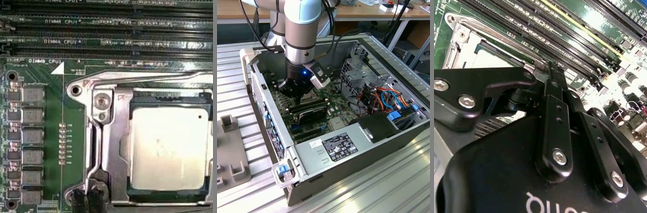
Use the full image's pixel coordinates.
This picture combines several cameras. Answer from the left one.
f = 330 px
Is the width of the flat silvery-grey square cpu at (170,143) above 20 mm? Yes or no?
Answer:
yes
